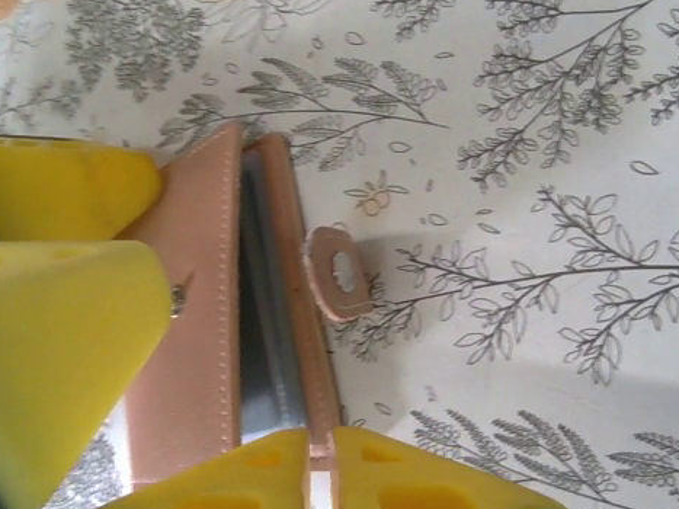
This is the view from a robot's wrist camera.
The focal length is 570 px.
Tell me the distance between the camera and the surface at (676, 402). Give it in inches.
5.0 in
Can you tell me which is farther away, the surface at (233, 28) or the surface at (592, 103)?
The surface at (233, 28)
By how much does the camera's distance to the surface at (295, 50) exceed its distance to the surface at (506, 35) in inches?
1.3 in
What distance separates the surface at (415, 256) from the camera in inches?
6.2 in
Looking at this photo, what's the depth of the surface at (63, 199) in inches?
6.9 in
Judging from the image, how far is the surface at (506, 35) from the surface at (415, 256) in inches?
2.5 in
